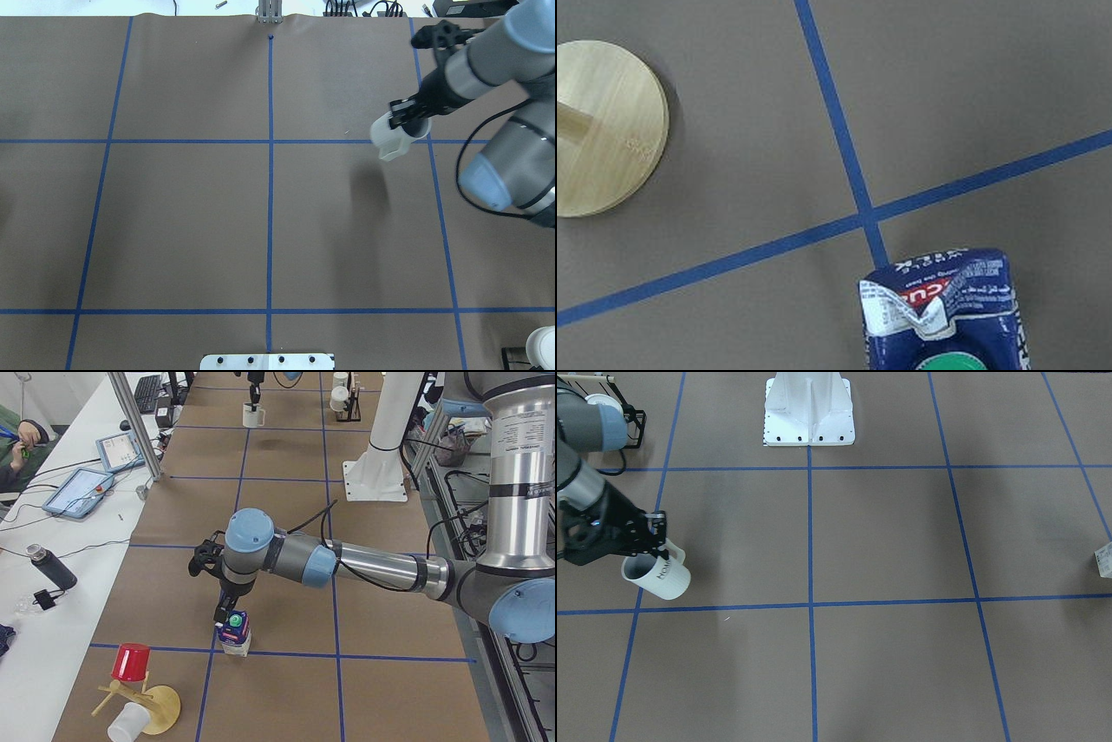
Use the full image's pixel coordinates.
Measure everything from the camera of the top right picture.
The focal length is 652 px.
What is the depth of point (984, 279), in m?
0.244
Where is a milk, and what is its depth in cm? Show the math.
Pixel: (950, 335)
Endpoints: (868, 360), (1027, 348)
Span in pixels = sqrt((1027 - 868)^2 + (360 - 348)^2) = 159 px
Actual span: about 6.1 cm
Distance = focal length * actual span / span in pixels = 652 * 6.1 / 159 = 25.0 cm
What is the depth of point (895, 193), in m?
0.452
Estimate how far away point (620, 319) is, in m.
0.441
